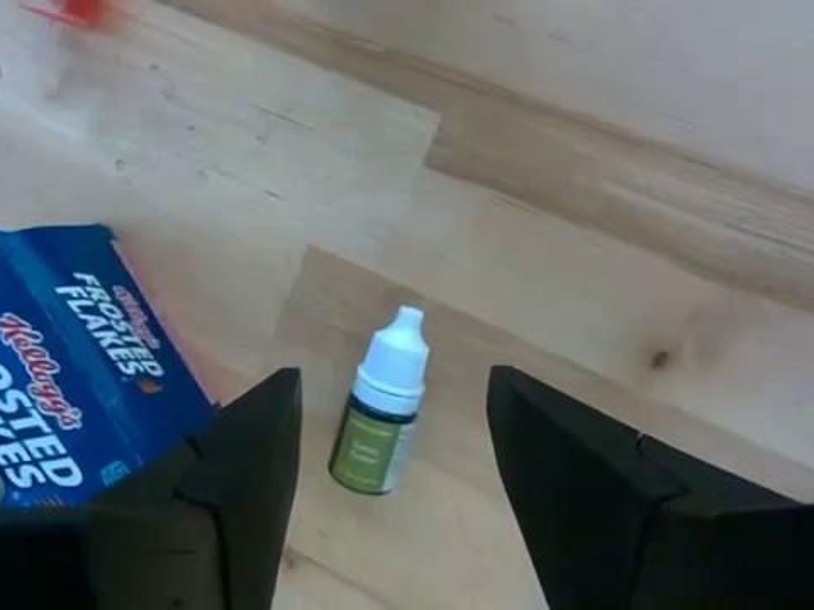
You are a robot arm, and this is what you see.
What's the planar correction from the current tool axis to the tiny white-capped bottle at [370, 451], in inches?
0.3 to the left and 1.1 down

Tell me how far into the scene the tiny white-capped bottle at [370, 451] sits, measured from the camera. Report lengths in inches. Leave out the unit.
5.4

